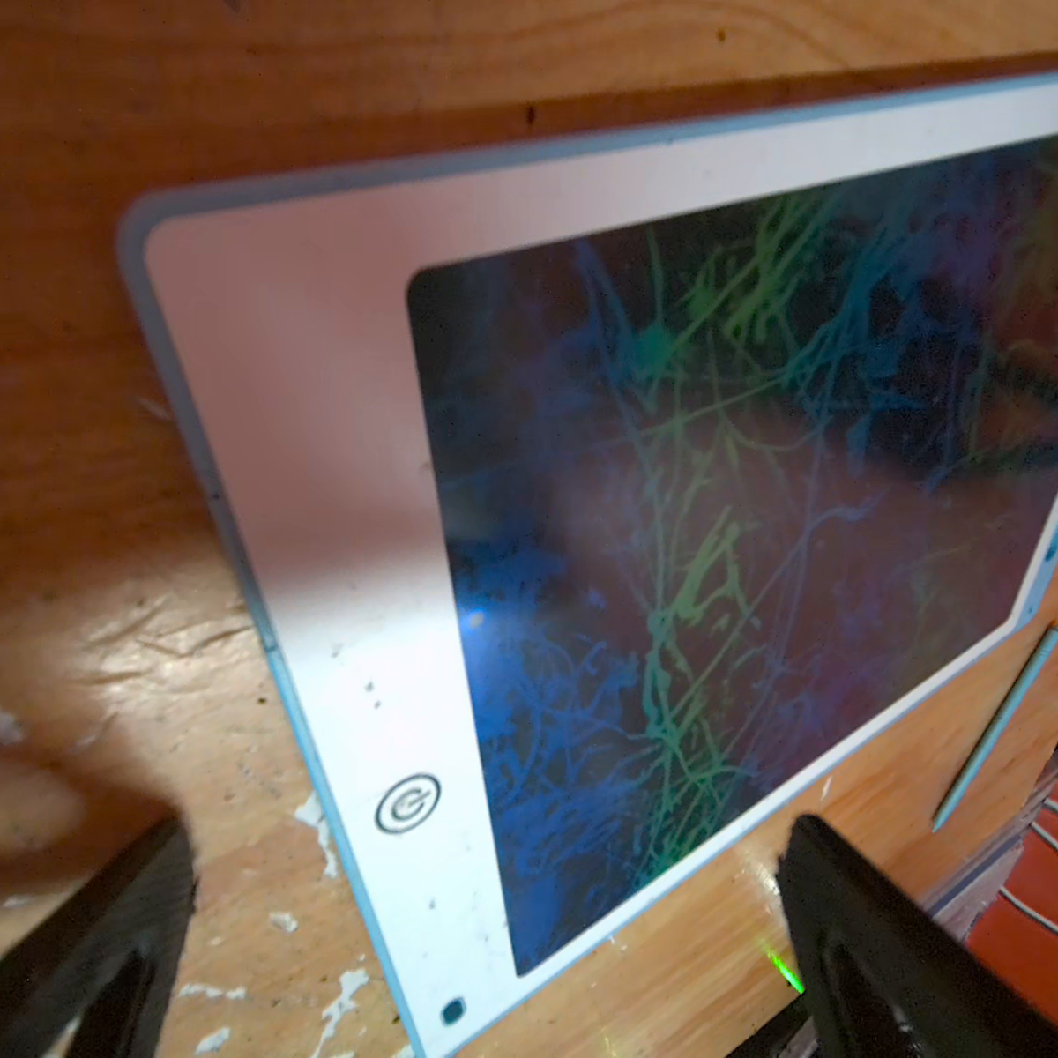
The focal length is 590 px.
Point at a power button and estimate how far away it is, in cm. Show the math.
Pixel: (409, 805)
Opposite edges: (377, 825), (438, 782)
Span in the image = √((438 - 377)² + (825 - 782)²) = 75 px
Real span ≈ 1.3 cm
Depth = focal length · real span / span in the image = 590 · 1.3 / 75 = 10.2 cm
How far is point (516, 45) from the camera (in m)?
0.073
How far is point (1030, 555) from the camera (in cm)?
22.9
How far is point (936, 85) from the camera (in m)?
0.110
